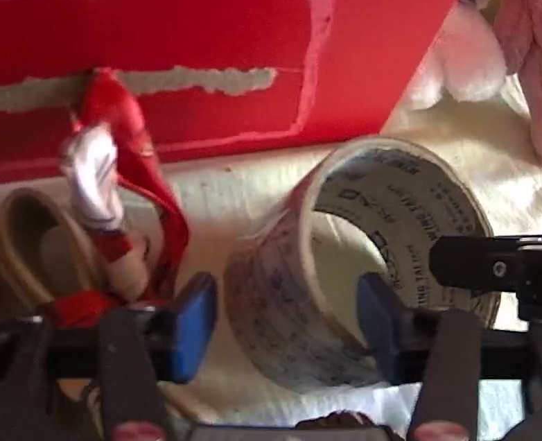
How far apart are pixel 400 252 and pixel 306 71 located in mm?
77

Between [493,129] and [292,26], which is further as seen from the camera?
[493,129]

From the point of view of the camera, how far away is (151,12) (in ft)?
0.460

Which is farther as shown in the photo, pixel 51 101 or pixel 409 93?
pixel 409 93

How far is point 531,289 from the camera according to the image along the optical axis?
0.373ft

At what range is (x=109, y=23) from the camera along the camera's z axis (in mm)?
139

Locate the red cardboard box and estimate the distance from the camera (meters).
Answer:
(111, 44), 0.148 meters

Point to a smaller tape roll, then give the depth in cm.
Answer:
(27, 245), 15.7 cm

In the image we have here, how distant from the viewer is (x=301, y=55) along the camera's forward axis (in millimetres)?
177

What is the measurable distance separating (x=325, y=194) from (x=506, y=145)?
0.446ft

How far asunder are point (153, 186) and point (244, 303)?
0.055 metres

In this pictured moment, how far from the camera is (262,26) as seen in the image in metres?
0.158

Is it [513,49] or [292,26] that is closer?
[292,26]

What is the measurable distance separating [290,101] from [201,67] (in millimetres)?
46

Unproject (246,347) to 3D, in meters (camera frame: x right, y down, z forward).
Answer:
(-0.009, 0.047, 0.186)

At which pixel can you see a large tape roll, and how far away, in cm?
(346, 245), 21.9 cm

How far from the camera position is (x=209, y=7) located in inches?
5.69

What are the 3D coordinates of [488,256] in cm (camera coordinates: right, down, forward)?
(5.8, 1.1, 13.1)

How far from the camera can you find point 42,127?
17.6 cm

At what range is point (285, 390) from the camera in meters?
0.190
